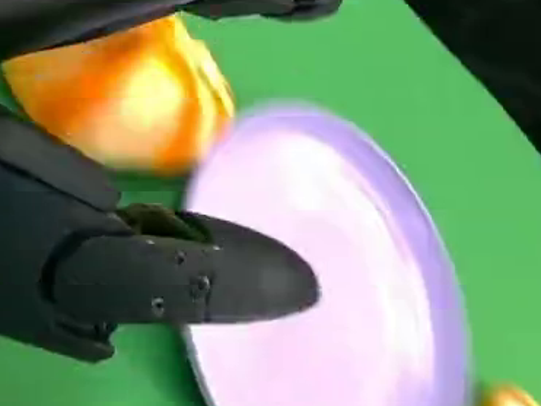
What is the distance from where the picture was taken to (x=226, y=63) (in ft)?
1.06

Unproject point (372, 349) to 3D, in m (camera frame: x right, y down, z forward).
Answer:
(0.054, 0.078, 0.319)

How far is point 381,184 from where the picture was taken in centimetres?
34.8

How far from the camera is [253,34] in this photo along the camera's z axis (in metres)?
0.35

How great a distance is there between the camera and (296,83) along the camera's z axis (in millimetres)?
364

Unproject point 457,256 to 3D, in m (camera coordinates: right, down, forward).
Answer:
(0.133, 0.037, 0.426)

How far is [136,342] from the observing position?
0.23m

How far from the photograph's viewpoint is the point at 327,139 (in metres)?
0.33

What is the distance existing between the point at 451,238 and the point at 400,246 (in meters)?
0.09

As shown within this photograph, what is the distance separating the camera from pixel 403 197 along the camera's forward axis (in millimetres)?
354

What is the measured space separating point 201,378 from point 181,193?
8.5cm

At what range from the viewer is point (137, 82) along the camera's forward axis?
218 mm

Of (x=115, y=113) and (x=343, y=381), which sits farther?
(x=343, y=381)

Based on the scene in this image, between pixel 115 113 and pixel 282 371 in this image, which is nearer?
pixel 115 113

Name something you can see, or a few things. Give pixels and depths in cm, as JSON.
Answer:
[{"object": "plate", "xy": [339, 304], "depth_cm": 31.3}]

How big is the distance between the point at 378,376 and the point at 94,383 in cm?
16.1

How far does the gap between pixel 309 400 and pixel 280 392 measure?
0.02 meters

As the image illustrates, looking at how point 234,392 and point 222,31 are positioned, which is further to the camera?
point 222,31
